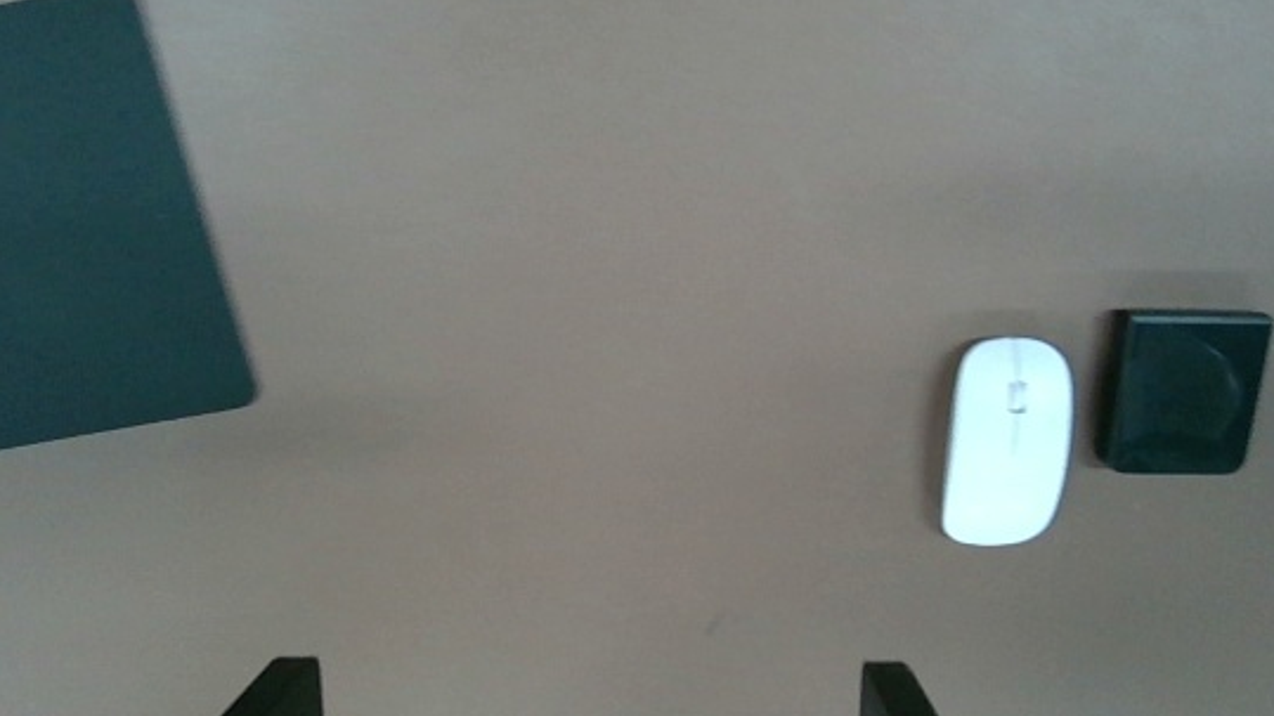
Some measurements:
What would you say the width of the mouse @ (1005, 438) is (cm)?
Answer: 6.1 centimetres
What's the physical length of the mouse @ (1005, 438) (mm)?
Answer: 110 millimetres
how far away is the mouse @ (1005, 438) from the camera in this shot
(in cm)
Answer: 45.1 centimetres
